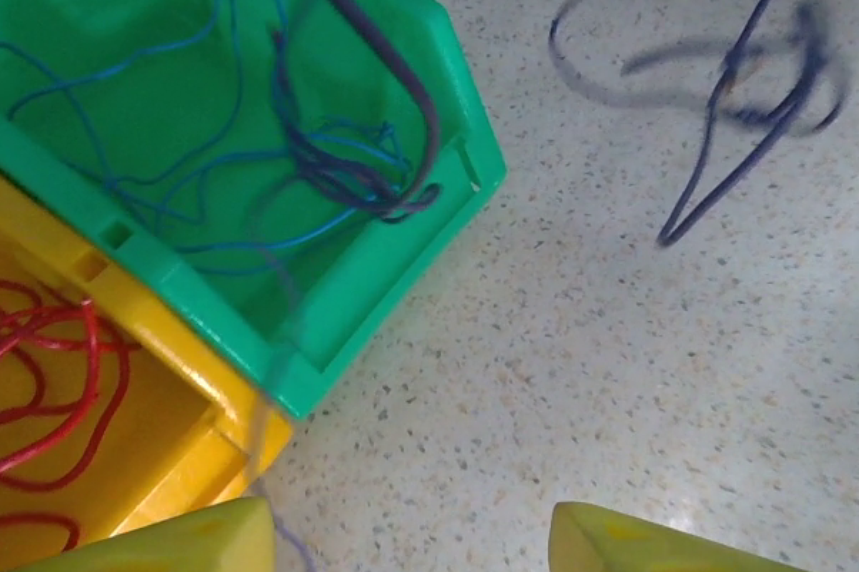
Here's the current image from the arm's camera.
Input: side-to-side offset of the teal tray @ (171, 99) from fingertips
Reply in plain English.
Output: The TCP must translate sideways to align with the teal tray, by 10.4 cm to the left.
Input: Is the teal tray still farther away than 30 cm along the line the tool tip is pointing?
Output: nope
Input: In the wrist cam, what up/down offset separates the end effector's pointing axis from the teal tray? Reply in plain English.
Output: Relative to where the jaws point in the wrist view, the teal tray is 5.2 cm up.
